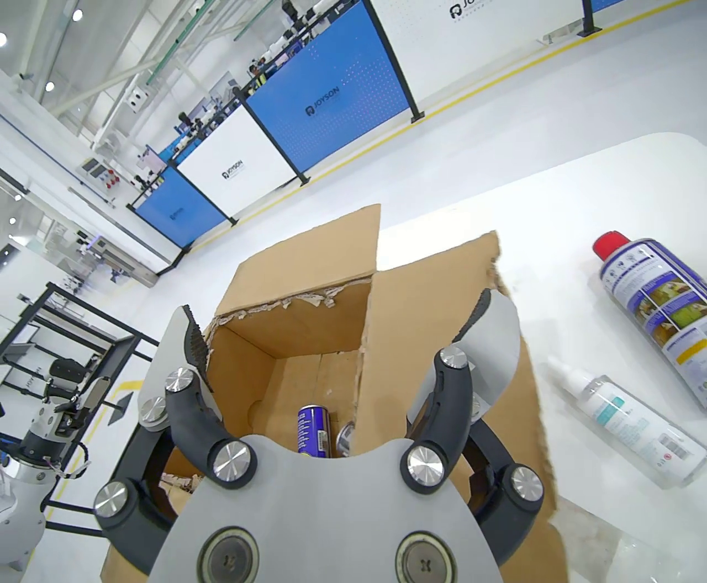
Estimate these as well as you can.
For pixel x=509, y=195 versus the blue can at x=314, y=428, closer to the camera is the blue can at x=314, y=428.
The distance separating pixel x=400, y=93 and the open cardboard box at x=430, y=287 is roughly 2.86 meters.
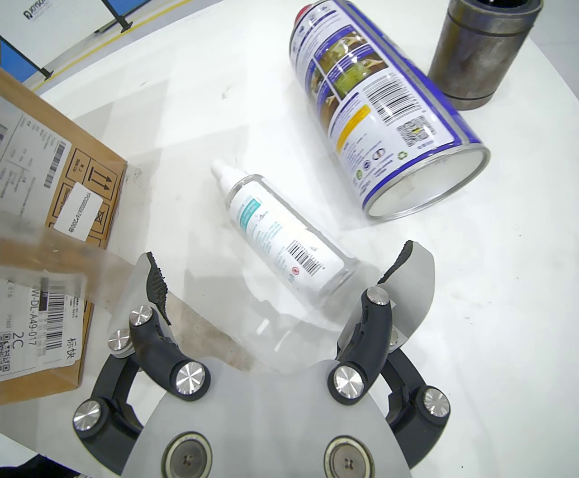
The distance separating the cylinder at x=484, y=55 and the spray can at x=379, y=121 is roughly 0.09 meters.
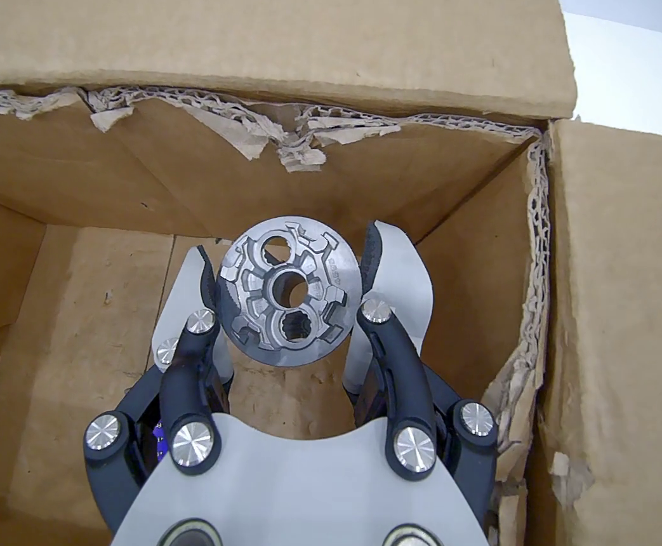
The distance separating pixel x=387, y=526 and pixel x=171, y=521 is roughly 0.03 meters.
